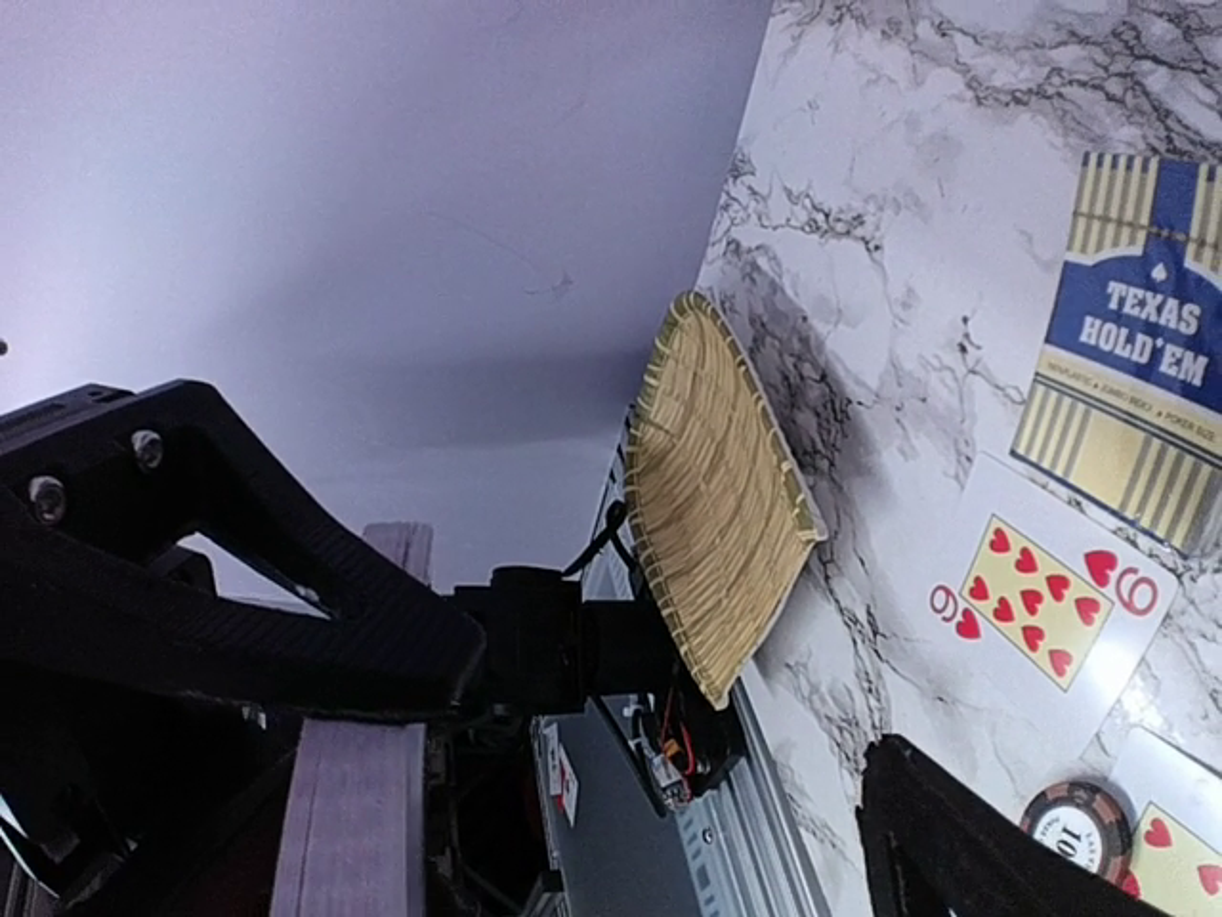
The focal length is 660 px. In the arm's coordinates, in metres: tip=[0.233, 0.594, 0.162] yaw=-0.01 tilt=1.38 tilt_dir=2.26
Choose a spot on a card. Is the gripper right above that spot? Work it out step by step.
Card: pixel (1051, 610)
Going straight down, the gripper lands at: (1115, 696)
Gap right in the image: about -0.018 m
Gap up in the image: about 0.029 m
Image right, in the arm's axes = (cos(yaw), sin(yaw)) = (cos(-0.01), sin(-0.01)) = (1.000, -0.010)
Image up, in the arm's axes = (-sin(yaw), cos(yaw)) = (0.010, 1.000)
Move = gap right * image right + gap up * image up = -0.018 * (1.000, -0.010) + 0.029 * (0.010, 1.000) = (-0.018, 0.029) m
Target = tip + move = (0.233, 0.594) + (-0.018, 0.029) = (0.215, 0.623) m
Length of the move = sqrt((-0.018)^2 + 0.029^2) = 0.034 m
Lined up (within 0.02 m)? 0.034 >= 0.02, so no
